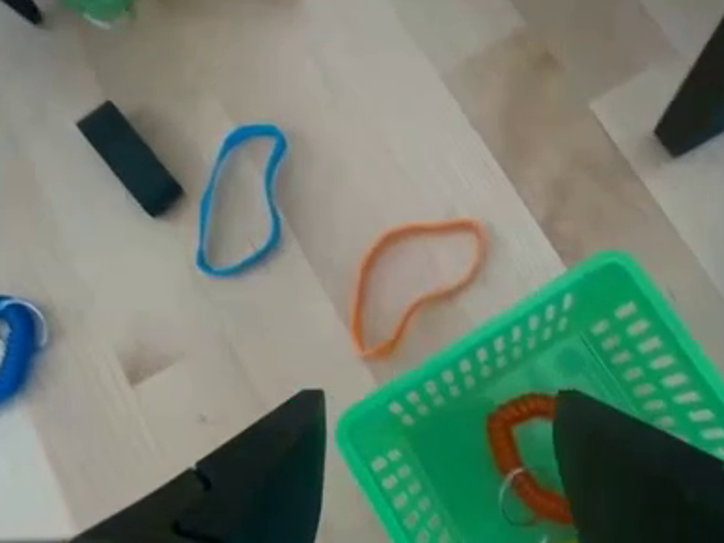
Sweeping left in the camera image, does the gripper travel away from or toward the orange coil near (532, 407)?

away from

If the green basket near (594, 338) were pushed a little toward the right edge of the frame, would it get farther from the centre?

yes

